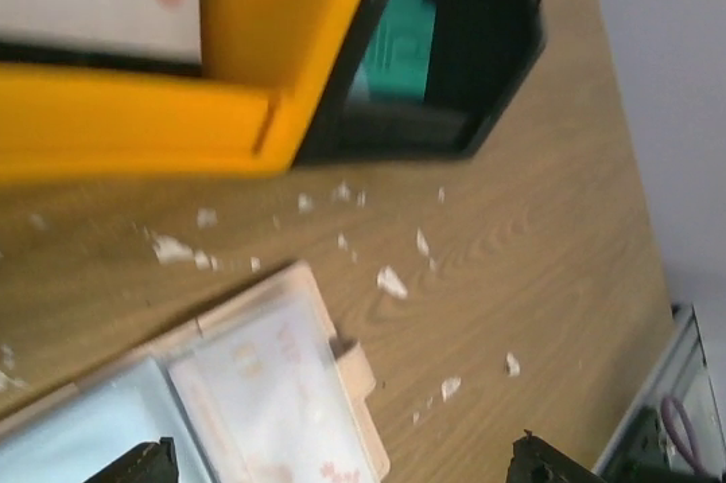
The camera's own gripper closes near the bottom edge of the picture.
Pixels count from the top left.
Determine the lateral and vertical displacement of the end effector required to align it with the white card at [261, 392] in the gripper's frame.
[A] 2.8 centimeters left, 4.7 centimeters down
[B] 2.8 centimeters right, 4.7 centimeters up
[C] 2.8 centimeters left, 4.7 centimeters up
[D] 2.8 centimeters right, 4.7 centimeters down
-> [A]
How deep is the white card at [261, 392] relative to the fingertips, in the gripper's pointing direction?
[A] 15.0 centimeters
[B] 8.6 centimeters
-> [B]
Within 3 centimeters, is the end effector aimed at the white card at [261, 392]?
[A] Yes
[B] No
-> [B]
